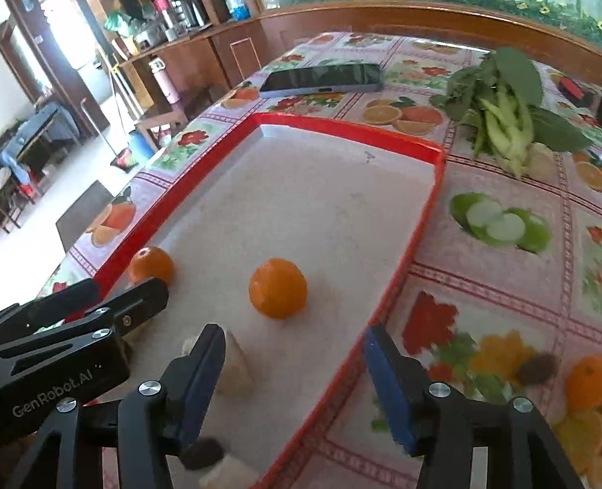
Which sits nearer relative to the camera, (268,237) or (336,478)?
(336,478)

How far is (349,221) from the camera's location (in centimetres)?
21.8

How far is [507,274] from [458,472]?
16.1 centimetres

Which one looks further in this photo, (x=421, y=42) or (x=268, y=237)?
(x=421, y=42)

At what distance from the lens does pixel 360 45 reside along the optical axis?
0.432m

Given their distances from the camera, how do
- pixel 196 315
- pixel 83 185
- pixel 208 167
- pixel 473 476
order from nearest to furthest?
pixel 473 476, pixel 196 315, pixel 208 167, pixel 83 185

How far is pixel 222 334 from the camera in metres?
0.110

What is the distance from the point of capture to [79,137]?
111.09 inches

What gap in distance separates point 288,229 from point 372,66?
294 millimetres

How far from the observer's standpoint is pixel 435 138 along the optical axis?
10.09 inches

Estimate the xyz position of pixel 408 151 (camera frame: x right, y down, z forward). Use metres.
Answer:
(0.087, -0.076, 0.226)

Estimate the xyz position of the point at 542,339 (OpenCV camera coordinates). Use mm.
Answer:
(150, 57, 134)

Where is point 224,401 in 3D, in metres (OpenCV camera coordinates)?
(-0.045, 0.094, 0.159)

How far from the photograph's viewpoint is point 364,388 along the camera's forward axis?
15.0cm

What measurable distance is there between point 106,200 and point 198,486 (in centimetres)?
99.5

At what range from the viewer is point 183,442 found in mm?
61

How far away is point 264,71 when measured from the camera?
430mm

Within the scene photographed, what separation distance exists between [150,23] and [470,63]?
65.38 inches

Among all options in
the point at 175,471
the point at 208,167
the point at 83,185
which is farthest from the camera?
the point at 83,185

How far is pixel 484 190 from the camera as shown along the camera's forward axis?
0.207 m

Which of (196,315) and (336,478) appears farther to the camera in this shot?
(196,315)

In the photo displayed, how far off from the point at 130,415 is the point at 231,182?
9.42 inches
